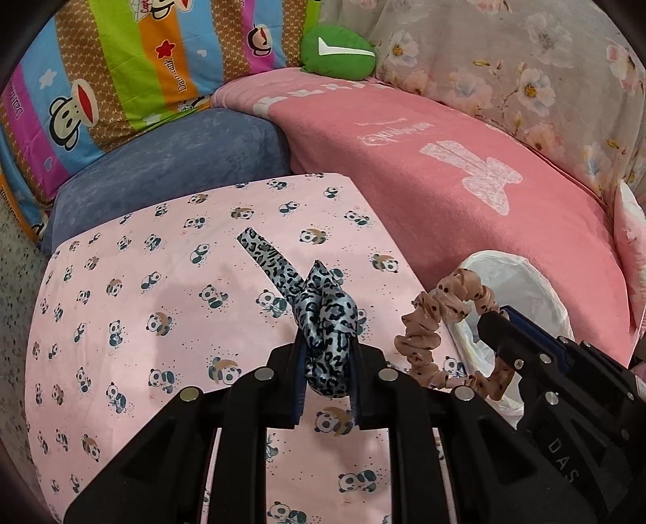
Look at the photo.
distance camera pixel [214, 85]
Report lengths in centimetres. Approx. 69.0 cm.
What's the range from the camera to pixel [128, 336], in centimetres? Approx. 21.5 cm.
Pixel [187, 350] to pixel [280, 179], how far, in centimetres? Approx. 31.6 cm.
